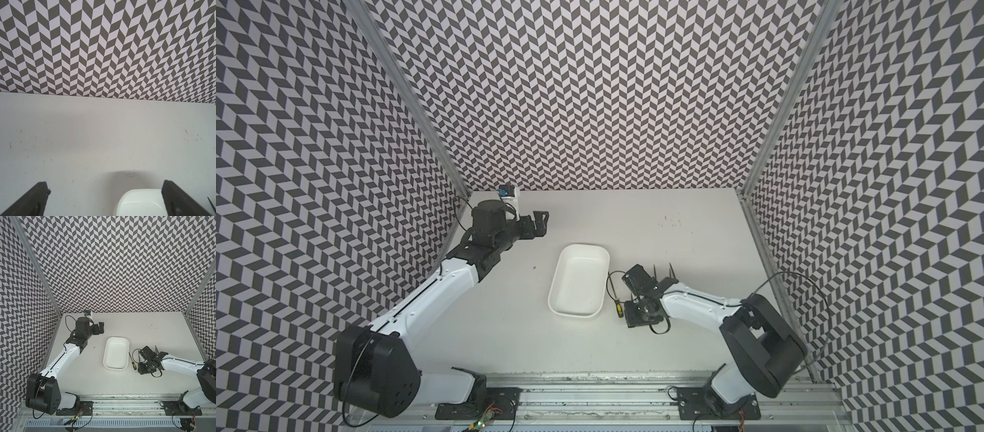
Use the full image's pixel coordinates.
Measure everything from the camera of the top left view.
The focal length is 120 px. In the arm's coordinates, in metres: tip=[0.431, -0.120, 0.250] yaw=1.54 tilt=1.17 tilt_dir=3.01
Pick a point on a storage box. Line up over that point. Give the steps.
Storage box: pixel (138, 203)
Going straight down, the gripper lands at: (71, 206)
Offset right in the picture ≈ 0.168 m
Offset up in the picture ≈ 0.008 m
Picture right, in the arm's axes = (cos(yaw), sin(yaw)) = (cos(1.54), sin(1.54)) = (0.031, 1.000)
Picture up, in the arm's axes = (-sin(yaw), cos(yaw)) = (-1.000, 0.031)
Move = offset right × picture right + offset up × picture up = 0.168 × (0.031, 1.000) + 0.008 × (-1.000, 0.031) = (-0.003, 0.168) m
Target = tip + move = (0.431, -0.120) + (-0.003, 0.168) = (0.428, 0.048) m
Distance to move = √((-0.003)² + 0.168²) = 0.168 m
Already lined up (within 0.02 m)? 0.168 ≥ 0.02, so no
